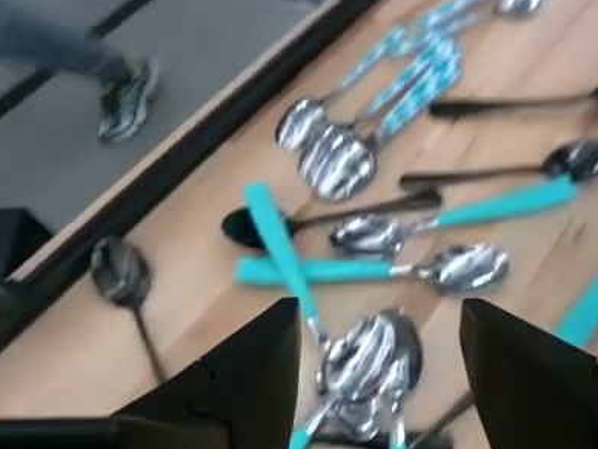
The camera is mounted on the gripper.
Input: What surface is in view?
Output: A light wooden tabletop
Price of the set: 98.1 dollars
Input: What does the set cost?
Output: The set costs 98.1 dollars.
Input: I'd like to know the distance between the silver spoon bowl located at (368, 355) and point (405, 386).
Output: Around 3.1 cm.
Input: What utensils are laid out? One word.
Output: Spoons
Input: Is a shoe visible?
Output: Yes, at the upper left
